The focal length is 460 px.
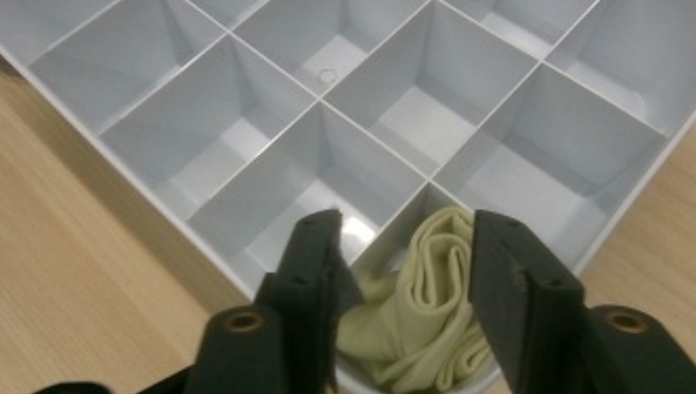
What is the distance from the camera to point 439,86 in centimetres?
26.8

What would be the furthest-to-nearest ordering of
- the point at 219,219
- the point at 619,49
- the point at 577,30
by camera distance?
1. the point at 619,49
2. the point at 577,30
3. the point at 219,219

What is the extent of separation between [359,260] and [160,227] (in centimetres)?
12.6

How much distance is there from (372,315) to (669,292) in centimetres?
14.7

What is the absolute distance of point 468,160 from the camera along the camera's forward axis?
214mm

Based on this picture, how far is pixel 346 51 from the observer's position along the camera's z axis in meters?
0.285

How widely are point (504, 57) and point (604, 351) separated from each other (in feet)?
0.620

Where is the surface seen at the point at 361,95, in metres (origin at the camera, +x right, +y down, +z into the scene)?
(0.007, -0.051, 0.233)

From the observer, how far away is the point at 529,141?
247 millimetres

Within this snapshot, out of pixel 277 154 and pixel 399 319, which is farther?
pixel 277 154

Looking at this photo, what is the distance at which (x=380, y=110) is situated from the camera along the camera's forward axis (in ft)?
0.848

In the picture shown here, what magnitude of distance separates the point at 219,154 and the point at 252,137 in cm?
2.1

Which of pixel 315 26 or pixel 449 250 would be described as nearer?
pixel 449 250

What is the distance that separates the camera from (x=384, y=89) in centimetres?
24.7

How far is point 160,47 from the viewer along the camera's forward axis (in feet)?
0.896

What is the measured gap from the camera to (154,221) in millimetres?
248

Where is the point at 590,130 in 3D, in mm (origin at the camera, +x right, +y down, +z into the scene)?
(114, -31, 212)

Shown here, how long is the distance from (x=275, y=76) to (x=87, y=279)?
0.143 m

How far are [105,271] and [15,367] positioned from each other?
59mm

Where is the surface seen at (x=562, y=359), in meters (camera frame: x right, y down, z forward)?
(0.034, 0.026, 0.070)

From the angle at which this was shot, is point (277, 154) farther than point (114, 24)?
No

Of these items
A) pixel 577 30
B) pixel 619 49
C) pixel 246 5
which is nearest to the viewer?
pixel 577 30

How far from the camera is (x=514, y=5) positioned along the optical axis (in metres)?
0.280
